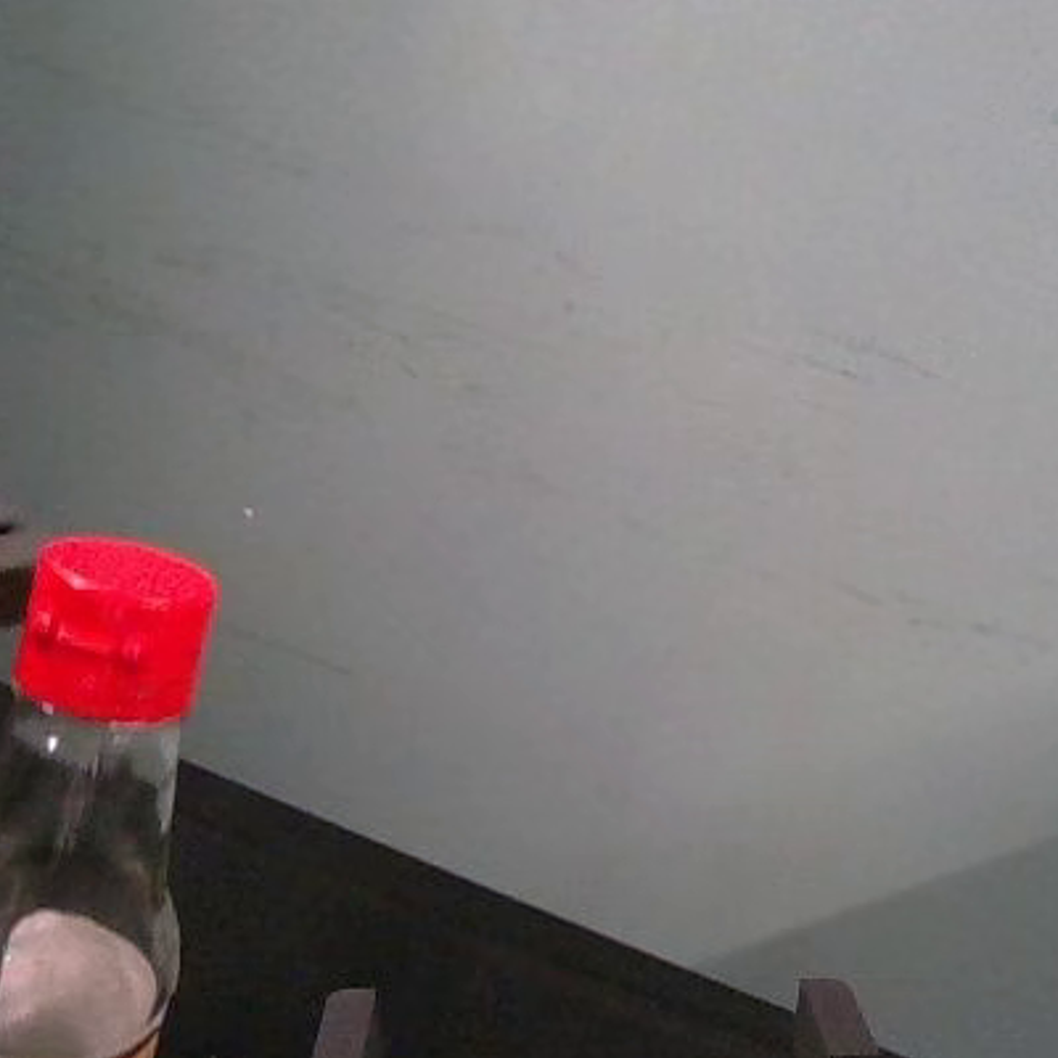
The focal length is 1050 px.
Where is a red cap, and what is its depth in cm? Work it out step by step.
Position in the image: (122, 612)
Edges: (93, 717), (136, 542)
Apparent span = √((136 - 93)² + (717 - 542)²) = 180 px
Real span ≈ 3.0 cm
Distance from the camera = focal length · real span / apparent span = 1050 · 3.0 / 180 = 17.5 cm
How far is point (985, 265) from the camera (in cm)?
62.6
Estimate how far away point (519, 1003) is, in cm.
38.2
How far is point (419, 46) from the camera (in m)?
0.66
